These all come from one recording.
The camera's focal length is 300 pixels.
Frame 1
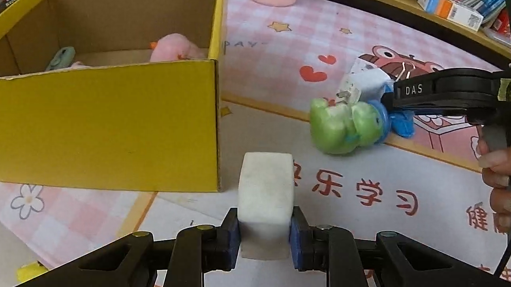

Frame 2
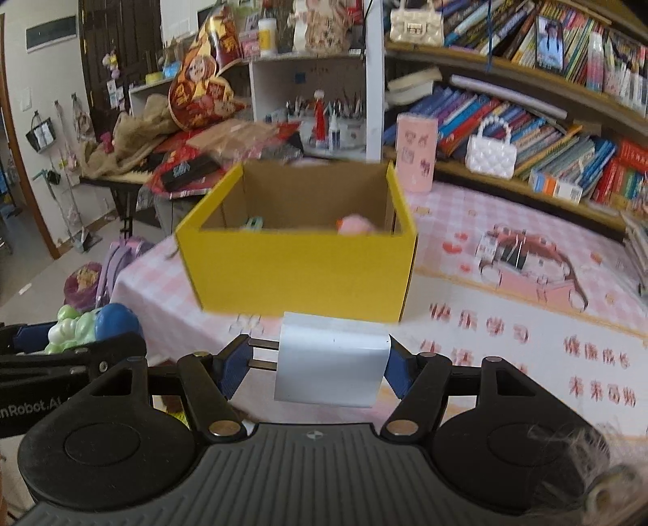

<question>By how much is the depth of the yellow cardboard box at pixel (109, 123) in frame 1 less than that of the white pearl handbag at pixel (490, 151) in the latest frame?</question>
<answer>16.8in</answer>
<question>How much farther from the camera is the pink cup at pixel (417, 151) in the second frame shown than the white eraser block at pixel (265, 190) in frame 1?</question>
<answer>16.6in</answer>
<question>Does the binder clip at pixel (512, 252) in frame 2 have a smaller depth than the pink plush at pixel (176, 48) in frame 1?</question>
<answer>No</answer>
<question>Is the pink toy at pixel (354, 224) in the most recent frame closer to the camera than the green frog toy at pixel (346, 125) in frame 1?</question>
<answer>No</answer>
